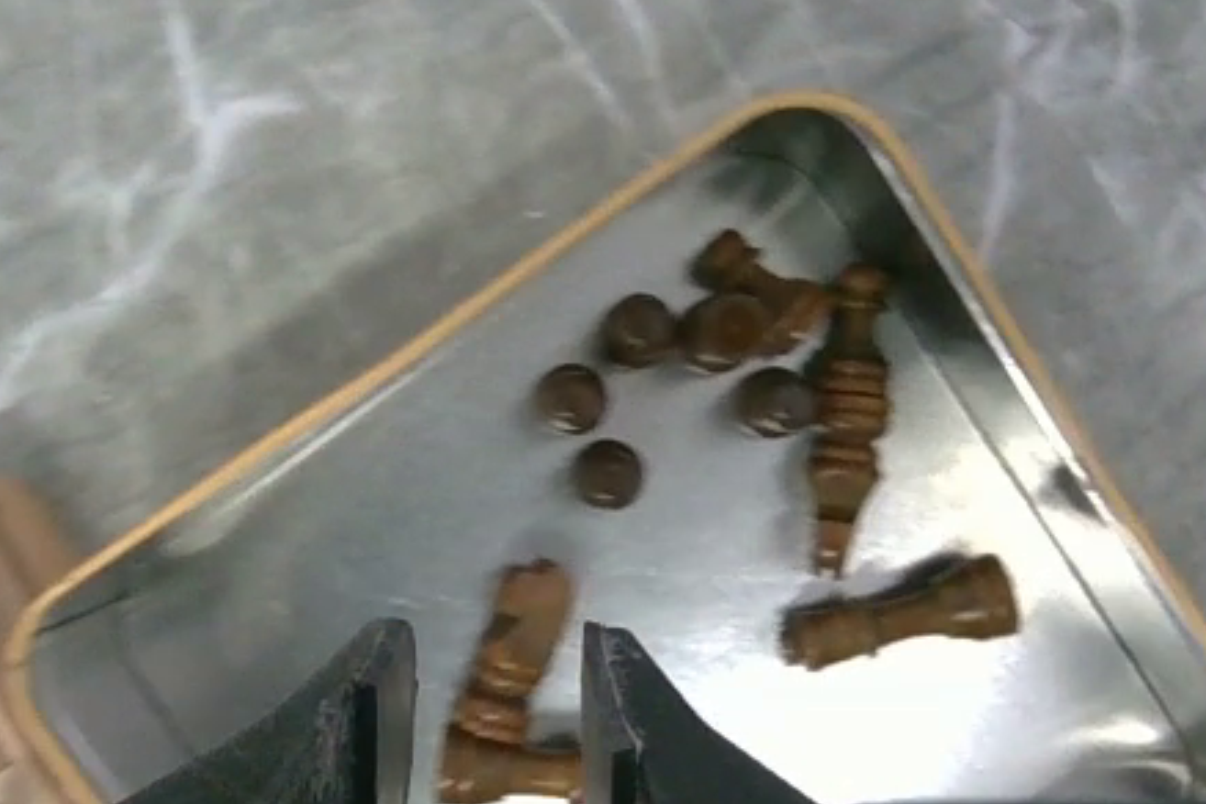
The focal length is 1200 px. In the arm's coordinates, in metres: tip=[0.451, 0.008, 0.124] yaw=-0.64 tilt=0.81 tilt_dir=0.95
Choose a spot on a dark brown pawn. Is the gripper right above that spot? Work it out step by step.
Dark brown pawn: at (604, 472)
Going straight down, the gripper lands at: (525, 569)
Gap right in the picture: about 0.016 m
Gap up in the picture: about 0.020 m
Picture right, in the arm's axes = (cos(yaw), sin(yaw)) = (cos(-0.64), sin(-0.64)) = (0.802, -0.597)
Picture up, in the arm's axes = (-sin(yaw), cos(yaw)) = (0.597, 0.802)
Move = gap right * picture right + gap up * picture up = 0.016 * (0.802, -0.597) + 0.020 * (0.597, 0.802) = (0.025, 0.006) m
Target = tip + move = (0.451, 0.008) + (0.025, 0.006) = (0.476, 0.014) m
Distance to move = sqrt(0.025^2 + 0.006^2) = 0.026 m
Lined up (within 0.02 m)? 0.026 >= 0.02, so no
